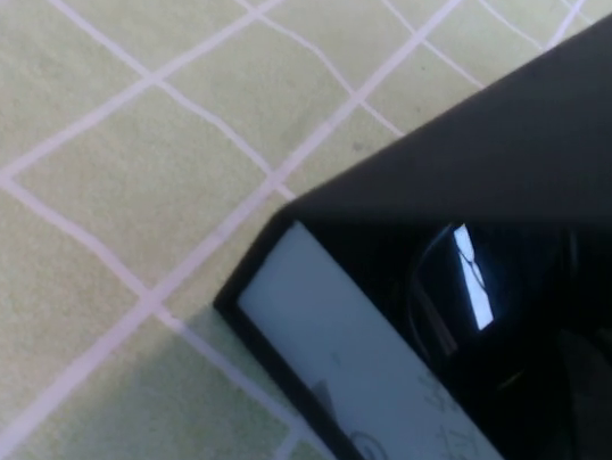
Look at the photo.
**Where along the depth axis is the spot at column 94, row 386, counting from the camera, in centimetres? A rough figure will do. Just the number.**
12

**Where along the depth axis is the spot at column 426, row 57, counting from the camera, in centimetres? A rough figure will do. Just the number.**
22

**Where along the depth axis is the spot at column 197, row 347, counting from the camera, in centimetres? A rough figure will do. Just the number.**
14

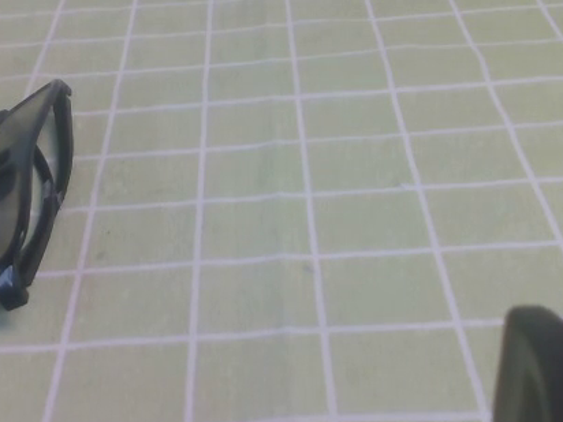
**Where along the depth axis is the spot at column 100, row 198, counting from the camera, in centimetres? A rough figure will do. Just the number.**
38

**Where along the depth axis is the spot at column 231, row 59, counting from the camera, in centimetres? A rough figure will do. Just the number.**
47

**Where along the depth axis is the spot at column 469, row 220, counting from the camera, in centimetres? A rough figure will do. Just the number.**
36

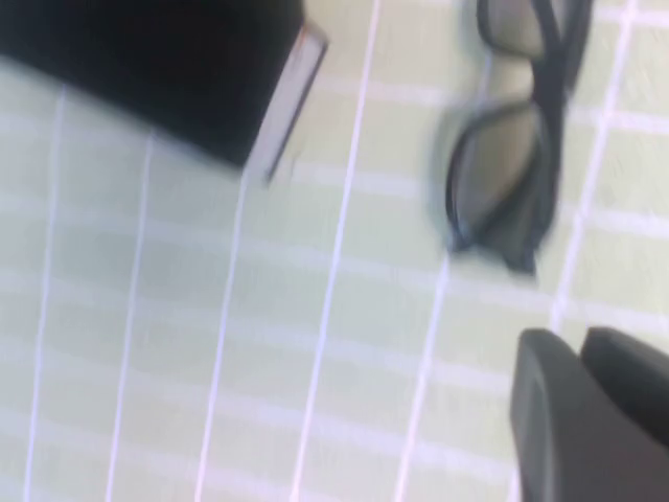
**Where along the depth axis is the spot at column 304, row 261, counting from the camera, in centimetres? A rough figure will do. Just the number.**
29

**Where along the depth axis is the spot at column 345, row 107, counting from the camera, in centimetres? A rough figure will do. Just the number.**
27

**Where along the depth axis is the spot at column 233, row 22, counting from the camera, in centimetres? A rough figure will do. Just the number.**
24

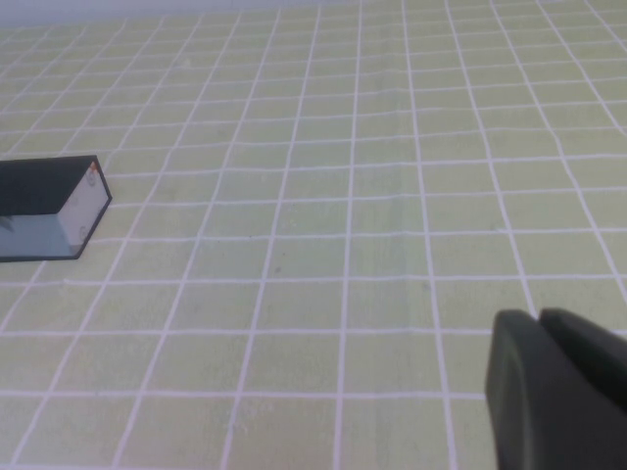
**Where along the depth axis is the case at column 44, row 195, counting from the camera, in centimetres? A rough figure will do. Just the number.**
37

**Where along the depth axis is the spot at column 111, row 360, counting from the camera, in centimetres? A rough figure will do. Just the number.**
32

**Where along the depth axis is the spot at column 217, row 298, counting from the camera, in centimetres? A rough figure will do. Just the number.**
35

